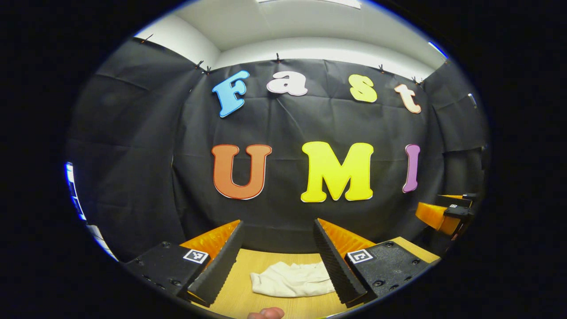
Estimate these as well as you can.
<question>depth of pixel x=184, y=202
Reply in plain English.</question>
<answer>Relative to the camera, pixel x=184, y=202 sits at a depth of 58.8 cm.</answer>
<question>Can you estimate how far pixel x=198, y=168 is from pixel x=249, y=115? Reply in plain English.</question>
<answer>Straight-line distance, pixel x=249, y=115 to pixel x=198, y=168: 37.8 cm.</answer>
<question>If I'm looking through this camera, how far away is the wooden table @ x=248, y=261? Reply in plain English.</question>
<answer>The wooden table @ x=248, y=261 lies at roughly 52.6 cm from the camera.</answer>
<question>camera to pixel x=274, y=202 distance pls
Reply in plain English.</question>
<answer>Judging by eye, pixel x=274, y=202 is 56.7 cm from the camera.</answer>
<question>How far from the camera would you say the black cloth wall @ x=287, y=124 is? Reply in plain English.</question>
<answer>The camera is separated from the black cloth wall @ x=287, y=124 by 58.7 cm.</answer>
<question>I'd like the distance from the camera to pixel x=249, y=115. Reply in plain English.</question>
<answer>The depth of pixel x=249, y=115 is 60.2 cm.</answer>
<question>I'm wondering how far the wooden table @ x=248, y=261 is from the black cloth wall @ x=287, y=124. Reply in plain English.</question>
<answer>The straight-line distance between the black cloth wall @ x=287, y=124 and the wooden table @ x=248, y=261 is 77.1 cm.</answer>
